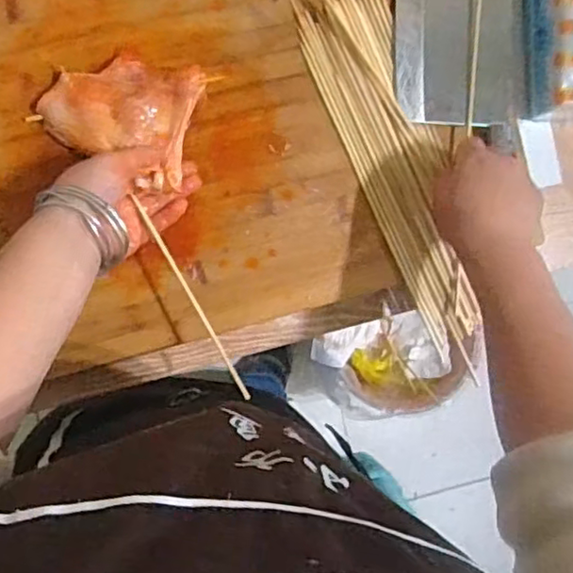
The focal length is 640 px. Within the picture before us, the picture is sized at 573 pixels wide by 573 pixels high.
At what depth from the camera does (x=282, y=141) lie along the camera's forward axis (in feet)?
1.75

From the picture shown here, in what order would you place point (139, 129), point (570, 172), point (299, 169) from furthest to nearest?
point (570, 172) > point (299, 169) > point (139, 129)

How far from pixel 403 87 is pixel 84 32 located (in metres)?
0.27

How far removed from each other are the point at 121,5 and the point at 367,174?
0.802 feet

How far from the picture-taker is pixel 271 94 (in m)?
0.53

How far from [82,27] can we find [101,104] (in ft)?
0.25

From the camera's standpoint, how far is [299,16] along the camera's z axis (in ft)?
1.74

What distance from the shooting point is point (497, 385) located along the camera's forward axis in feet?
1.42

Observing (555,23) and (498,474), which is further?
(555,23)

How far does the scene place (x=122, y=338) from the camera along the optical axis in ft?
1.69

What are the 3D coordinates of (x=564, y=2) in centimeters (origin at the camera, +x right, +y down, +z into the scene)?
(23.8, -24.3, 55.1)

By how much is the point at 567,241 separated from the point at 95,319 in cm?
44.6

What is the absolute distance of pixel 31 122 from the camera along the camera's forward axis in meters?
0.50

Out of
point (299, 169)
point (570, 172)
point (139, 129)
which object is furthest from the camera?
point (570, 172)

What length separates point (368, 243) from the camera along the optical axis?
1.830 feet

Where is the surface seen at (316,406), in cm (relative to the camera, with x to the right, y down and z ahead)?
(6.1, 25.1, 133.8)

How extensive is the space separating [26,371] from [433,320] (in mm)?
335

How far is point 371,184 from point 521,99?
0.18 metres

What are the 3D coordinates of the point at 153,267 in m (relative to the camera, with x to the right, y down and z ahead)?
(-0.110, -0.016, 0.520)

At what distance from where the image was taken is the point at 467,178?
46.7 cm

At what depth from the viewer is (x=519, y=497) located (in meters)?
0.38

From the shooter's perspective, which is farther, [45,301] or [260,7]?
[260,7]
